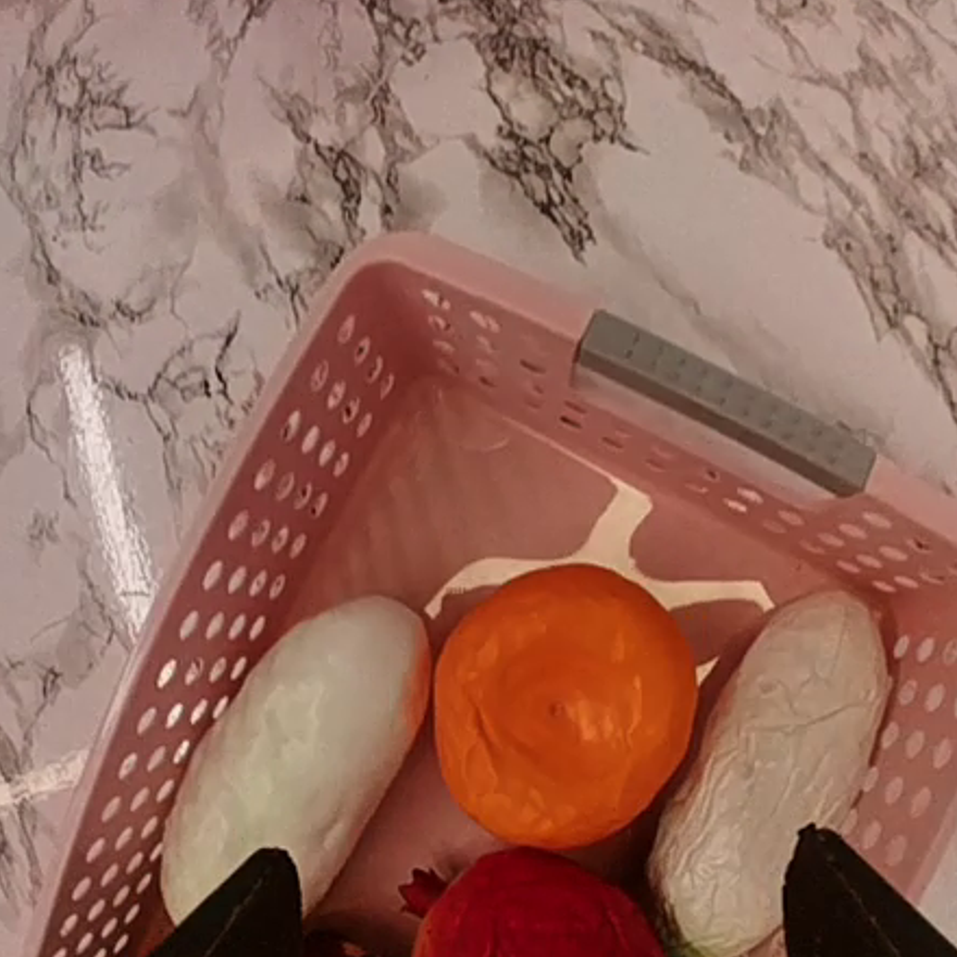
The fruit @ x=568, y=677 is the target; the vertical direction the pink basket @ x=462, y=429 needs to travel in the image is down.
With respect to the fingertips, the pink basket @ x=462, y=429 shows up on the left side of the frame.
